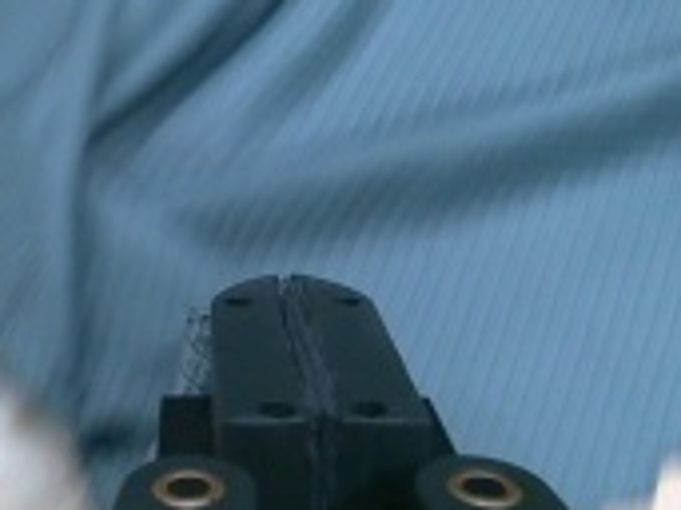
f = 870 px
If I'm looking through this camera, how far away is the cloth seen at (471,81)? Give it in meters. About 0.172 m from the camera.
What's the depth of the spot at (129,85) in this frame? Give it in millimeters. Close to 161 mm.
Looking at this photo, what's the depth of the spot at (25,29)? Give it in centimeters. 16.4 cm or so.
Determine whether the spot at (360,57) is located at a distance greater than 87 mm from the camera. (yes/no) yes
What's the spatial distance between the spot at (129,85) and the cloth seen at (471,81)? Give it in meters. It comes to 0.065 m.
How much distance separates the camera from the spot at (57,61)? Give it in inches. The depth is 6.4 in.
